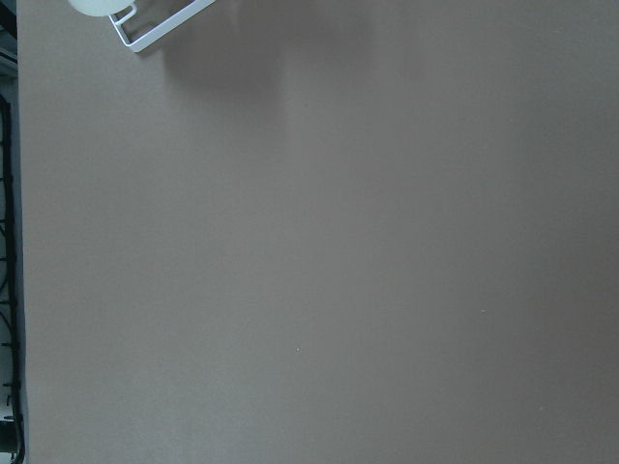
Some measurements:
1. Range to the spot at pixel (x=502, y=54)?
37.3 centimetres
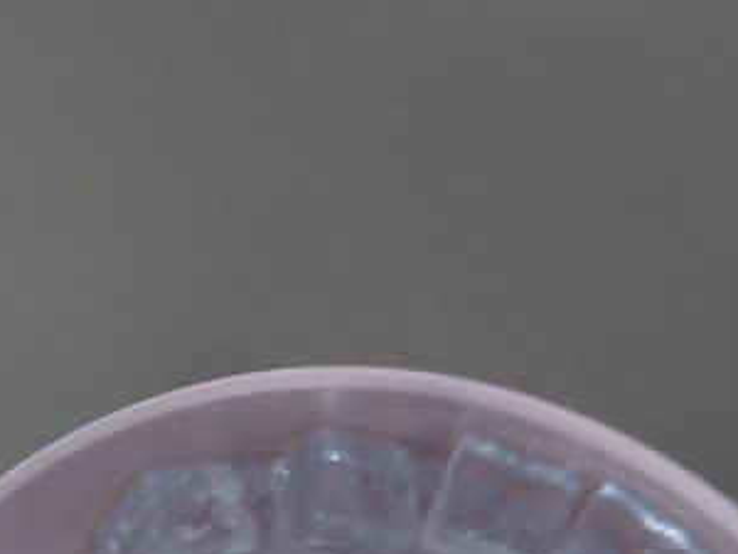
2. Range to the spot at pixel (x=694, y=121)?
27.7 centimetres
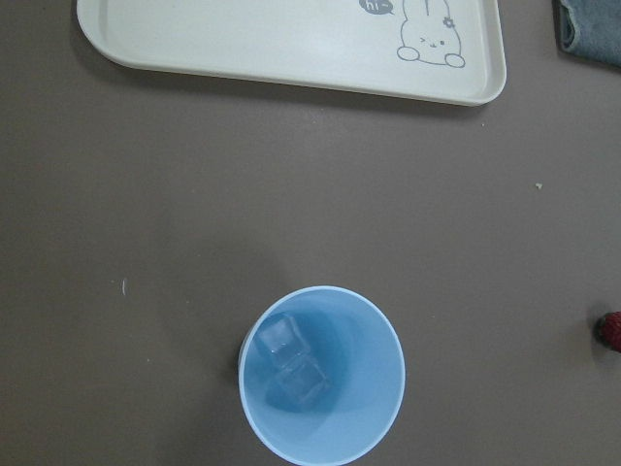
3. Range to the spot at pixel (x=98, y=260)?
25.7 centimetres
